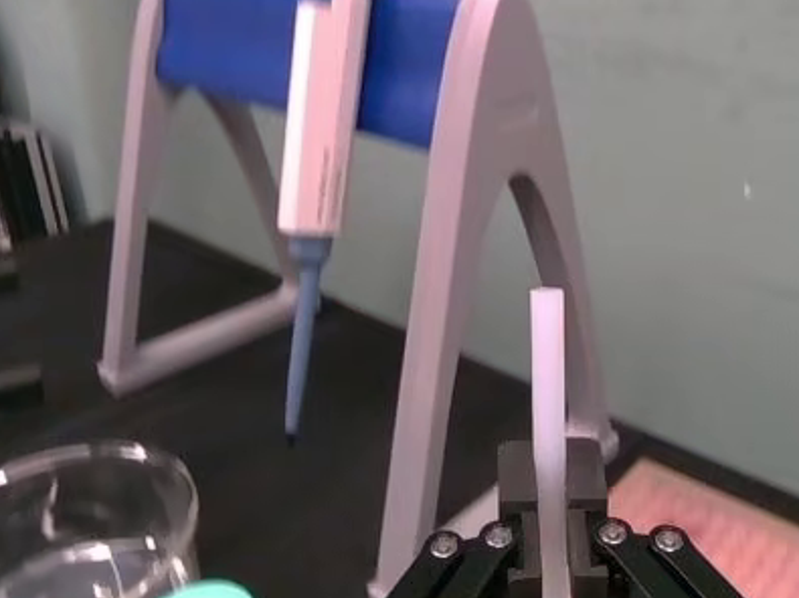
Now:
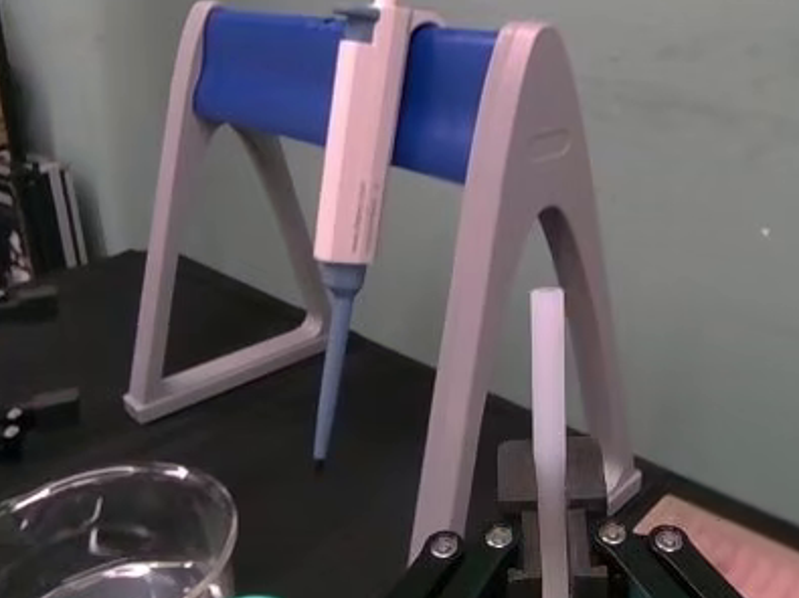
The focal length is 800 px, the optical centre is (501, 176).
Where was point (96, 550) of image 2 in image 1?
[52, 534]
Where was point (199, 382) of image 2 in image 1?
[173, 351]
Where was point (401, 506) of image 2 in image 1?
[377, 474]
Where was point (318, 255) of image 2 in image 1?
[283, 225]
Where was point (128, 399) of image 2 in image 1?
[102, 370]
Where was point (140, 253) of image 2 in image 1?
[110, 222]
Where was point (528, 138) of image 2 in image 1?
[494, 102]
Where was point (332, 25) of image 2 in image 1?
out of view
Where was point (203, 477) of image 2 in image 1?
[162, 457]
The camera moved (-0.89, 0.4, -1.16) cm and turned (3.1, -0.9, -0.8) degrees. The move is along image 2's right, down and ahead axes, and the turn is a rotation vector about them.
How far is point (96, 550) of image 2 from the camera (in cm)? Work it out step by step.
Match in image 1: (52, 534)
Lens distortion: small
Corrected for the turn = (52, 534) rotated by (-3.1, 0.9, 0.8) degrees = (52, 577)
Parallax in x = 52 - 96 = -44 px
Pixels from centre = 52 - 501 = -449 px
Depth = (focal length * move right - pixels from centre * move ahead) / parallax = (800 * (-0.89) - (-449) * (-1.16)) / (-44) = (-712 - 520.84) / (-44) = -1232.84 / (-44) = 28.0 cm
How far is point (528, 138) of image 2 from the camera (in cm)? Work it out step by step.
Match in image 1: (494, 102)
Lens distortion: small
Corrected for the turn = (494, 102) rotated by (-3.1, 0.9, 0.8) degrees = (507, 145)
Parallax in x = 507 - 528 = -21 px
Pixels from centre = 507 - 501 = 6 px
Depth = (focal length * move right - pixels from centre * move ahead) / parallax = (800 * (-0.89) - 6 * (-1.16)) / (-21) = (-712 - (-6.96)) / (-21) = -705.04 / (-21) = 33.6 cm
